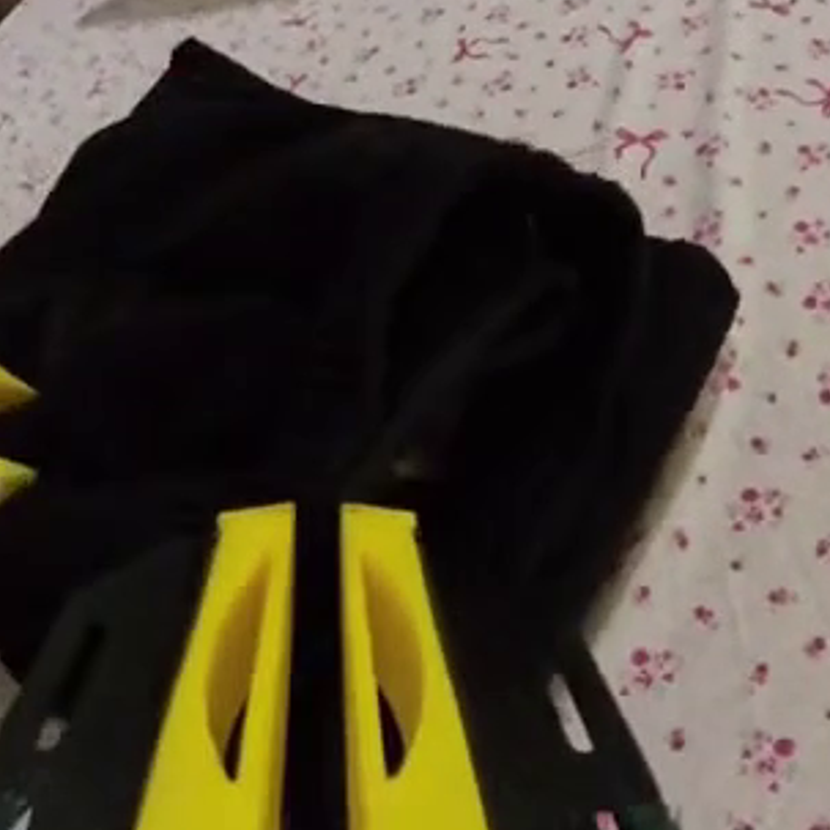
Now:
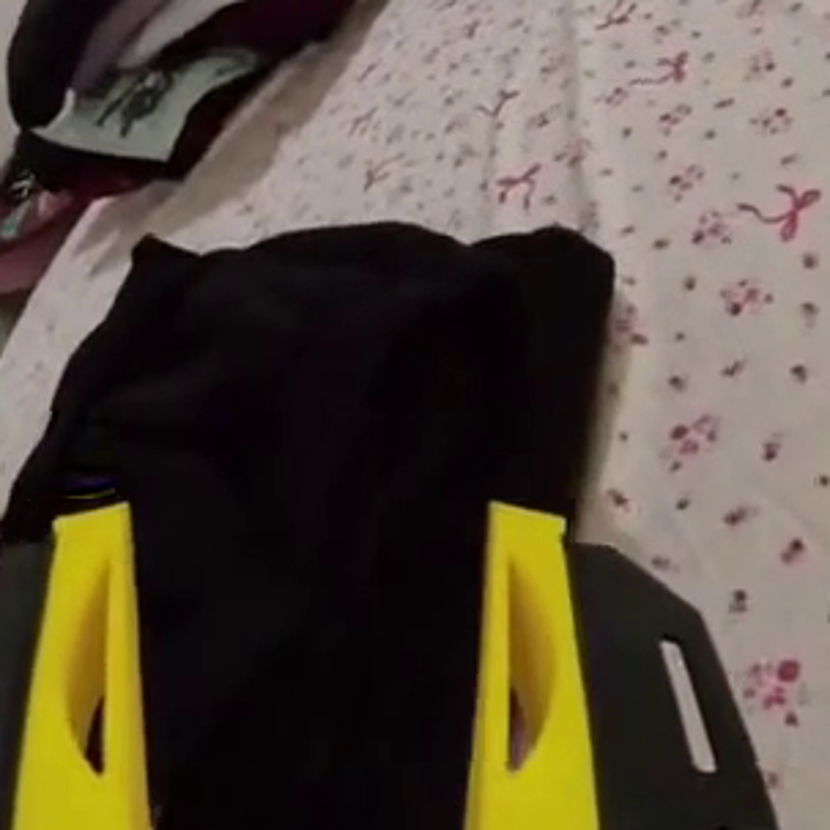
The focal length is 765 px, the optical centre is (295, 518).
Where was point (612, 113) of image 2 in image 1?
[753, 116]
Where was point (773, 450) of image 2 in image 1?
[824, 549]
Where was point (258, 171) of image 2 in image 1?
out of view
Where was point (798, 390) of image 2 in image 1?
out of view
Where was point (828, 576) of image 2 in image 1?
out of view
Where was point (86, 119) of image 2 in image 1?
out of view
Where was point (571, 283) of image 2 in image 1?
[700, 316]
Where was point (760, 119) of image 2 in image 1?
out of view
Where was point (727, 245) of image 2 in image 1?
out of view
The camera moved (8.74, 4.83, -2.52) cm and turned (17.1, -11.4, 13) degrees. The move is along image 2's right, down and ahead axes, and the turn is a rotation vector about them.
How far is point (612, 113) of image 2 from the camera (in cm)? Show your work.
Same point in image 1: (753, 116)
Lens distortion: too large to triangulate
Estimated depth ≈ 34.7 cm
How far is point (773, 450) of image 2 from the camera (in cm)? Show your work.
Same point in image 1: (824, 549)
Lens distortion: too large to triangulate
Estimated depth ≈ 21.6 cm
